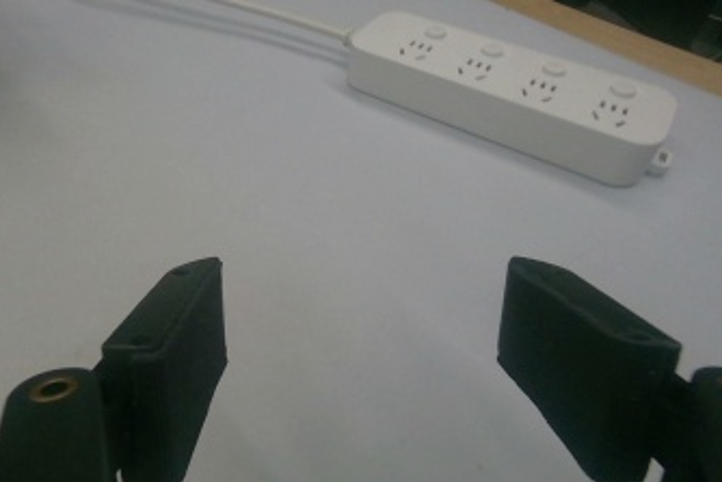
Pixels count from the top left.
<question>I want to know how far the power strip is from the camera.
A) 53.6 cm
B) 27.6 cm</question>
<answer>B) 27.6 cm</answer>
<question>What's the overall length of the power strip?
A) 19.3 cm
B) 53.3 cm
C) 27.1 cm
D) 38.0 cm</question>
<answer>A) 19.3 cm</answer>
